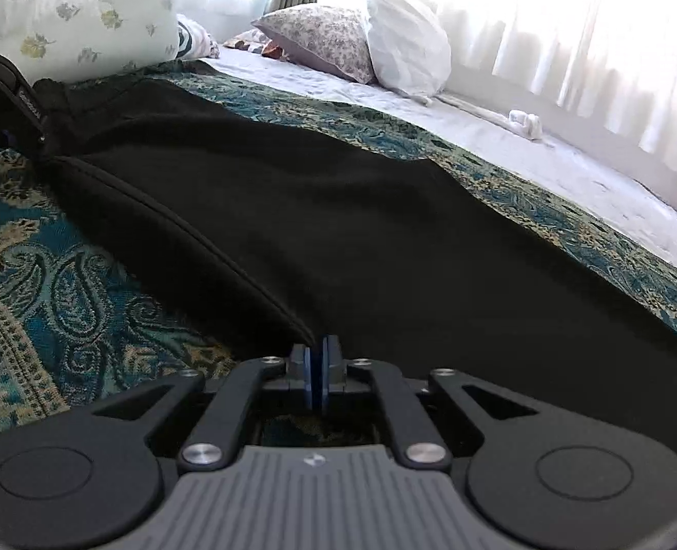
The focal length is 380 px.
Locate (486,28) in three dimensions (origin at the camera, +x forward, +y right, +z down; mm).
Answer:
(1297, 651, -1027)

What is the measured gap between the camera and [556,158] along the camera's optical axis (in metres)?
0.885

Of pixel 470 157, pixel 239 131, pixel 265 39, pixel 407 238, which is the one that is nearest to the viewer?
pixel 407 238

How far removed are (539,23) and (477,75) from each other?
384 mm

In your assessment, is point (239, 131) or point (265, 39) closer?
point (239, 131)

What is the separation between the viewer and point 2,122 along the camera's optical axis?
17.1 cm

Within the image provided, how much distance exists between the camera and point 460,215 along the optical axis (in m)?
0.290

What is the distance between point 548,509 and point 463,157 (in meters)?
0.551

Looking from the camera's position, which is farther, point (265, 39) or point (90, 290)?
point (265, 39)

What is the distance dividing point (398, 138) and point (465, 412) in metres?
0.511

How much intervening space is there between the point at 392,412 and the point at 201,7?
1.668 meters

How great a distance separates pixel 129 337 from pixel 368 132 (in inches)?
17.33

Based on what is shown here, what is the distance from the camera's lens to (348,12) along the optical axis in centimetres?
103.1

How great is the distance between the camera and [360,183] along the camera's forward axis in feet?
0.900

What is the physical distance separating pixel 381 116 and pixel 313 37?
632 mm

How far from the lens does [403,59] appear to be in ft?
3.054

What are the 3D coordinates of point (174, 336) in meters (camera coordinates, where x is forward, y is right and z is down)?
(0.152, -0.070, 0.027)

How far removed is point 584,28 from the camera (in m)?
1.086

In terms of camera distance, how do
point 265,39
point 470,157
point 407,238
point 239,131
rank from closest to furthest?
point 407,238, point 239,131, point 470,157, point 265,39

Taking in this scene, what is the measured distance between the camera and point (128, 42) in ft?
1.634

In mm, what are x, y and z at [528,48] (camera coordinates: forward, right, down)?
(1256, 814, -924)

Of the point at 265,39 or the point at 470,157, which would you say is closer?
the point at 470,157

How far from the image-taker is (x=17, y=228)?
0.169 meters
